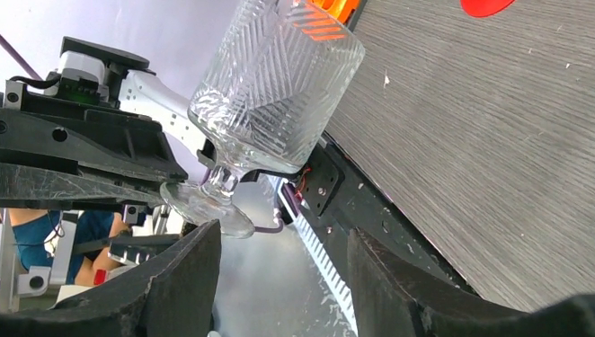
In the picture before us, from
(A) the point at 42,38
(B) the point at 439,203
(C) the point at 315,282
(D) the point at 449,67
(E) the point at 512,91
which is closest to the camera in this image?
(E) the point at 512,91

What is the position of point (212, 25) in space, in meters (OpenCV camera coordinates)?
(-0.159, -0.267, 0.736)

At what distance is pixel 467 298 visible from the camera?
79 millimetres

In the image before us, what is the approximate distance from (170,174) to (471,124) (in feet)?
0.860

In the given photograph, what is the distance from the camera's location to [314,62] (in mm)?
172

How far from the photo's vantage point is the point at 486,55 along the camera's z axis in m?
0.345

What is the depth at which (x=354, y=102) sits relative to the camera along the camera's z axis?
0.504 metres

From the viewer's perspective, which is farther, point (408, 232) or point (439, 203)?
point (408, 232)

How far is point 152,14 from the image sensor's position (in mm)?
695

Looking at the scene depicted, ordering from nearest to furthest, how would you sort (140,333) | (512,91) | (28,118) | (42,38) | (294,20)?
1. (140,333)
2. (294,20)
3. (28,118)
4. (512,91)
5. (42,38)

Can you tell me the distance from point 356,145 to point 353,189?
5.6 centimetres

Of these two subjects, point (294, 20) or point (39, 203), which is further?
point (39, 203)

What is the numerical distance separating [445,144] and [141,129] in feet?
0.864

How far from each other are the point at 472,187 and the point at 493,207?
0.027m

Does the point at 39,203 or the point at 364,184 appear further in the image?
the point at 364,184

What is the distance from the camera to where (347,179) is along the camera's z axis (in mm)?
482

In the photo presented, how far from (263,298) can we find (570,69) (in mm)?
490

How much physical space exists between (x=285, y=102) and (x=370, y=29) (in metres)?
0.376

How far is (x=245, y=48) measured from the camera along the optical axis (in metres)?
0.174

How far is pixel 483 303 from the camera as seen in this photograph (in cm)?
7.6

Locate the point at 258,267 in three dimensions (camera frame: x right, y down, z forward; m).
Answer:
(-0.065, 0.166, 0.642)

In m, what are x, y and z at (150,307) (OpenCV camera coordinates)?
(-0.028, 0.027, 0.073)

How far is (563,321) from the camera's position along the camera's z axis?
0.121 feet
